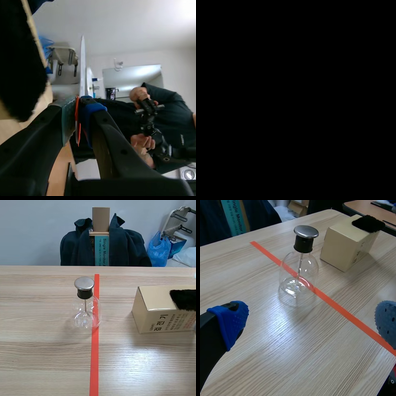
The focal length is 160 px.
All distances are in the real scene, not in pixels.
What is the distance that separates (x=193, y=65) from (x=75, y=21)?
69.47 inches

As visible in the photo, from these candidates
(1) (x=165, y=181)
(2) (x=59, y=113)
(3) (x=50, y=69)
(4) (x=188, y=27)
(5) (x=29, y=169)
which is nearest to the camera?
(1) (x=165, y=181)

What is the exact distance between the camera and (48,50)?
6.007 feet

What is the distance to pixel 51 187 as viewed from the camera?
44.7cm

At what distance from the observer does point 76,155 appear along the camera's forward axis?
851 mm

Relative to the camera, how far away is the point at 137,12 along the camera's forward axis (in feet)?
4.687

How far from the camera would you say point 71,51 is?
192.2cm

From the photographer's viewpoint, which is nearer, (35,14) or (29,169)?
(29,169)

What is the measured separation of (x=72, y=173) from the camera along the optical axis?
2.215ft

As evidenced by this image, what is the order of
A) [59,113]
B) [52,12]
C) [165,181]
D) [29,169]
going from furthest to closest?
[52,12] > [59,113] > [29,169] > [165,181]

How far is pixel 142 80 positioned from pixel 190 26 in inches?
45.97

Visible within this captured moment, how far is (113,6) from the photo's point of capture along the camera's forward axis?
52.59 inches

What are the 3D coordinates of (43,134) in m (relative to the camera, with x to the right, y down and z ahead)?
(-0.026, 0.018, 0.076)

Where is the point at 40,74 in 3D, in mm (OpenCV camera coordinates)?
(-58, -23, 160)

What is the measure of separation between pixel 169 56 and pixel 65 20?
1547 mm

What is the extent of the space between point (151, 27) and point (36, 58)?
1772 millimetres

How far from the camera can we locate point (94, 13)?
55.59 inches

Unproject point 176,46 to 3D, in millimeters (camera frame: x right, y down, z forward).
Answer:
(1037, -686, 2125)

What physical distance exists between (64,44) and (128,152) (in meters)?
2.006

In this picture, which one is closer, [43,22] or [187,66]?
[43,22]

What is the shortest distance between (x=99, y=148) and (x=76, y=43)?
1.971 meters

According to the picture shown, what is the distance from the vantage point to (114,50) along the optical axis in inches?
85.63

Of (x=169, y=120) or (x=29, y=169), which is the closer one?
(x=29, y=169)
